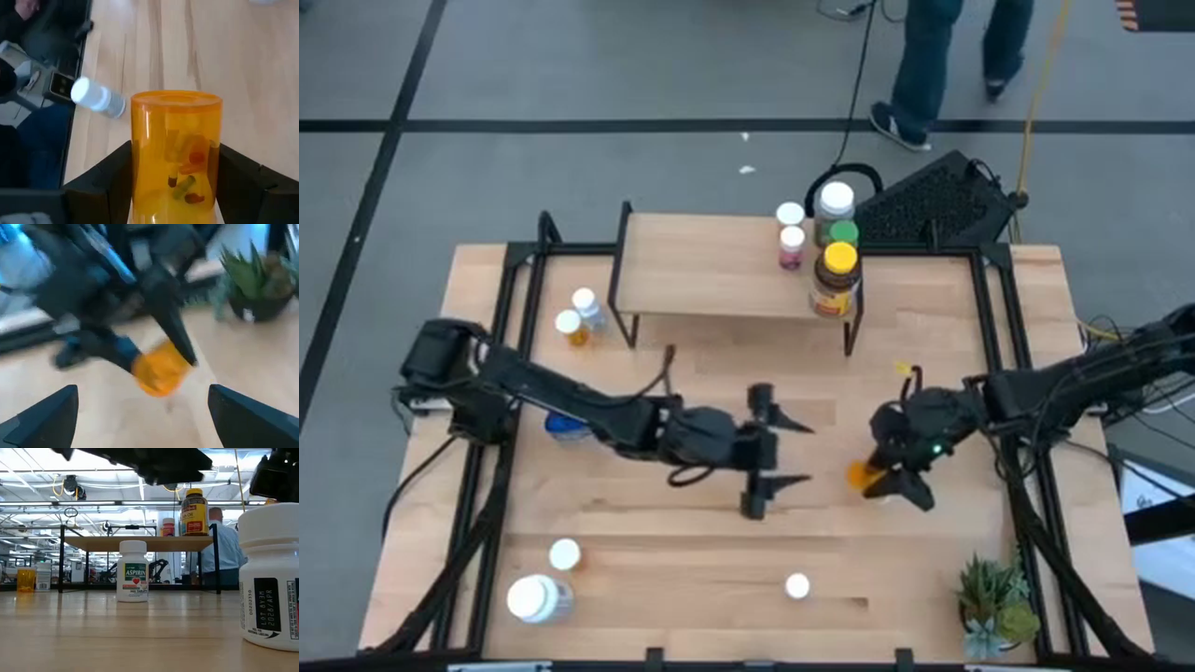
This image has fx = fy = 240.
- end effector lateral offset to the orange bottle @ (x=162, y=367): right 2.4 cm
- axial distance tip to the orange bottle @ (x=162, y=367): 9.9 cm
